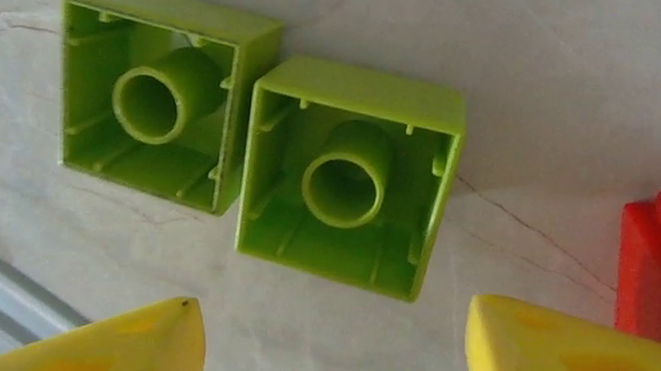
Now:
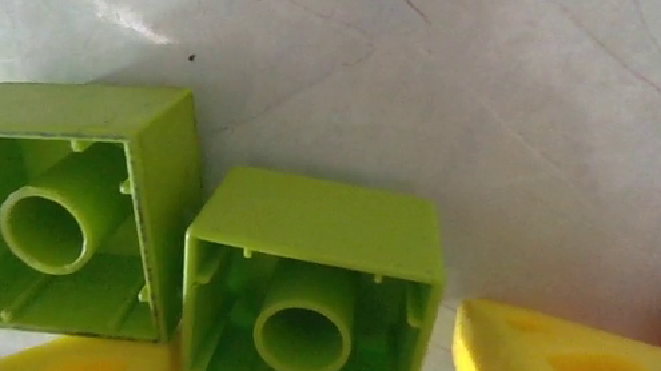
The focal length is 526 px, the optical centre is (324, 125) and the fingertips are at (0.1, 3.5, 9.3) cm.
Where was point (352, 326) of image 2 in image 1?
[385, 184]
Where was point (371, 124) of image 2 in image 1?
[421, 22]
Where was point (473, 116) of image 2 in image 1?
[511, 14]
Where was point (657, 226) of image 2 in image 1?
out of view
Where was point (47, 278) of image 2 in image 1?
[138, 144]
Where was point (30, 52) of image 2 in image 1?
out of view
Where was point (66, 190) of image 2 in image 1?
[174, 76]
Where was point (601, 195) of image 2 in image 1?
[627, 90]
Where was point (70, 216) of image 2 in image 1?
[170, 98]
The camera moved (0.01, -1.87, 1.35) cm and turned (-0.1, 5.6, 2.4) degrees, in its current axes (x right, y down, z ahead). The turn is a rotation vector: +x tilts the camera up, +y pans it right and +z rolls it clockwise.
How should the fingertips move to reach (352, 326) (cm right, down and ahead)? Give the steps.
Match in image 1: (385, 184)
Lens distortion: small
Corrected for the turn = (385, 184) rotated by (0.1, -5.6, -2.4) degrees = (336, 181)
Disparity in y = 181 - 326 = -145 px
Pixels from centre = 181 - 125 = 56 px
Depth = (focal length * move down - pixels from centre * move ahead) / disparity = (526 * (-1.87) - 56 * 1.35) / (-145) = (-983.62 - 75.6) / (-145) = -1059.22 / (-145) = 7.3 cm
Right of the camera = (x - centre x) * depth / focal length = (352 - 324) * 7.3 / 526 = 0.4 cm
Down from the camera = (y - centre y) * depth / focal length = (326 - 125) * 7.3 / 526 = 2.8 cm
From the fingertips = (right, down, depth) - fingertips = (0.4, 2.8, 7.3) - (0.1, 3.5, 9.3) = (0.3, -0.7, -2.0) cm
Would the fingertips close on that exact spot? maybe
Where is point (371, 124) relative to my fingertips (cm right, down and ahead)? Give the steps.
Match in image 1: (421, 22)
Lens distortion: small
Corrected for the turn = (421, 22) rotated by (0.1, -5.6, -2.4) degrees = (364, 20)
Disparity in y = 20 - 124 = -104 px
Pixels from centre = 20 - 125 = -105 px
Depth = (focal length * move down - pixels from centre * move ahead) / disparity = (526 * (-1.87) - (-105) * 1.35) / (-104) = (-983.62 - (-141.75)) / (-104) = -841.87 / (-104) = 8.1 cm
Right of the camera = (x - centre x) * depth / focal length = (371 - 324) * 8.1 / 526 = 0.7 cm
Down from the camera = (y - centre y) * depth / focal length = (124 - 125) * 8.1 / 526 = 0.0 cm
From the fingertips = (right, down, depth) - fingertips = (0.7, 0.0, 8.1) - (0.1, 3.5, 9.3) = (0.6, -3.5, -1.2) cm
Would the fingertips close on that exact spot? no
